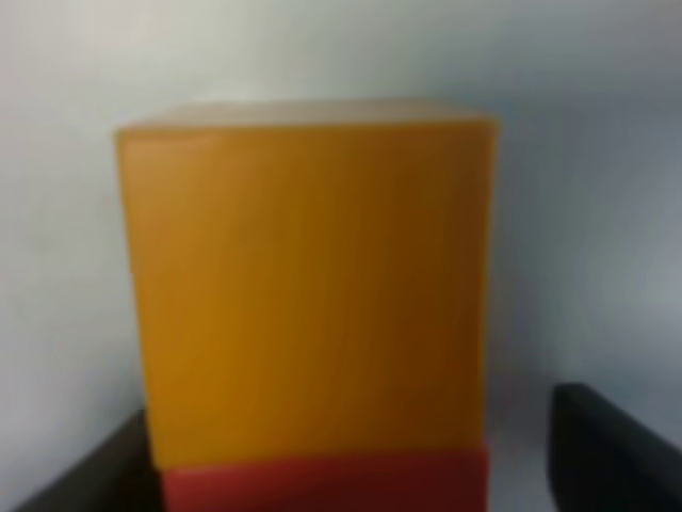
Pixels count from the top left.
Q1. What's the difference between how far point (537,147) is and how far the red cube near (324,479) is from the camera, in cm?
A1. The additional distance from the camera to point (537,147), beyond the red cube near (324,479), is 2.5cm.

Q2. What's the difference between how far point (280,90) is and how far point (338,214) is from the camera, in cm?
A2. The additional distance from the camera to point (280,90), beyond point (338,214), is 2.8cm.

Q3. Guess how far point (281,154) is from the lens. I need it in cm.
A3. The distance between the lens and point (281,154) is 6.8cm.

Q4. Based on this photo, what's the distance between the red cube near (324,479) and point (679,149), in cm?
A4. Going straight from the red cube near (324,479) to point (679,149) covers 8.0cm.

Q5. Give the depth of point (679,149) relative to the camera. I need it in cm.
A5. The picture puts point (679,149) at a depth of 10.9cm.

Q6. Report the depth value at point (659,478). I need it in cm.
A6. Point (659,478) sits 9.3cm from the camera.

Q7. Point (338,214) and point (280,90): distance, in cm?
A7. The straight-line distance between point (338,214) and point (280,90) is 3.7cm.

